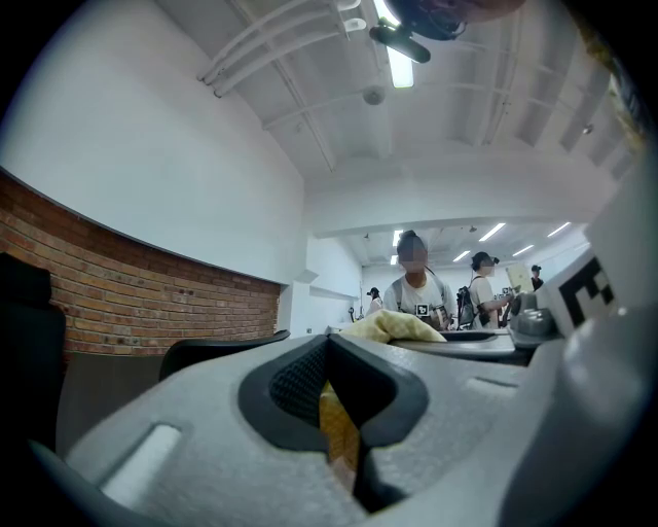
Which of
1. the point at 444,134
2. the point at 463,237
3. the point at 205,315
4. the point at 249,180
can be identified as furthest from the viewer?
the point at 463,237

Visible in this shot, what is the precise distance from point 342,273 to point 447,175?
2899 millimetres

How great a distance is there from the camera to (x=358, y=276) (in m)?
5.29

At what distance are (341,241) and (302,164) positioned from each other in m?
2.15

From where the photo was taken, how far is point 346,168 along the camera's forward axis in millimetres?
2110

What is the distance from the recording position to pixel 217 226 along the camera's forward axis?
3.305 feet

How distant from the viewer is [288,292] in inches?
73.42

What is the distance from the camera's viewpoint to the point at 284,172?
1.81 metres

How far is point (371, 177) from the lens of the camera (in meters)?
1.95

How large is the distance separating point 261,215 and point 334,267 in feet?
6.90

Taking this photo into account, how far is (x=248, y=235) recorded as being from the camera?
129.9cm

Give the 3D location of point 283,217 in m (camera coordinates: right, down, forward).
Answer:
(-0.548, -0.525, 1.794)

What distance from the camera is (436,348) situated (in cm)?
8.2

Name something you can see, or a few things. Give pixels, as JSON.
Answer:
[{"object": "cloth", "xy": [339, 437]}, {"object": "brick wall", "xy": [135, 310]}]

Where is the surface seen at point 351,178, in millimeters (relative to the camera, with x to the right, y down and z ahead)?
(320, -1182, 2053)

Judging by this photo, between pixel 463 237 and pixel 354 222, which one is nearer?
pixel 354 222

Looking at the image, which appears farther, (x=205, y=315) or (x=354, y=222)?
(x=354, y=222)

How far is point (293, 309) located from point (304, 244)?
823 mm
